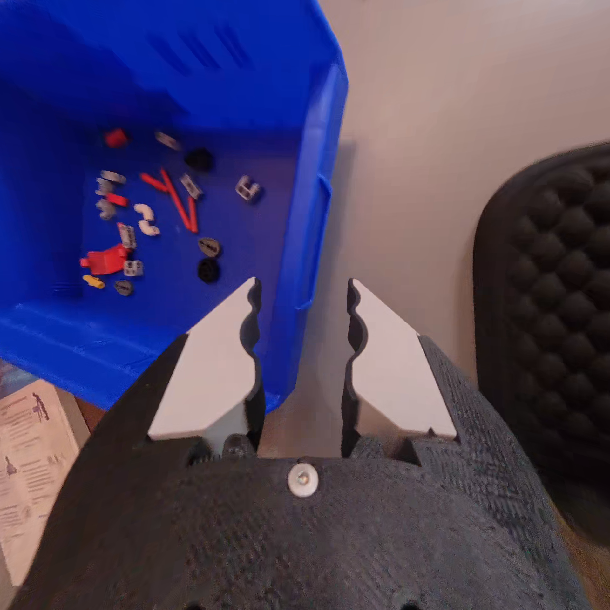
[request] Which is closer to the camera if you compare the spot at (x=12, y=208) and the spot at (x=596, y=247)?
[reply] When the spot at (x=12, y=208) and the spot at (x=596, y=247) are compared by distance to the camera, the closer is the spot at (x=596, y=247).
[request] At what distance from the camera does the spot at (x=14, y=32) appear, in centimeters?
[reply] In this image, the depth of the spot at (x=14, y=32) is roughly 15.7 centimeters.
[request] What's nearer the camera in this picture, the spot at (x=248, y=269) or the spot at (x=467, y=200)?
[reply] Measured from the camera, the closer of the spot at (x=248, y=269) and the spot at (x=467, y=200) is the spot at (x=467, y=200).
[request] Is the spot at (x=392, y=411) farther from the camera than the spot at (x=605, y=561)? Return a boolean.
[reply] false
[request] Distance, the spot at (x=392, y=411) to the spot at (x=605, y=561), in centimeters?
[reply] Measured in 3D, the distance from the spot at (x=392, y=411) to the spot at (x=605, y=561) is 21.2 centimeters.
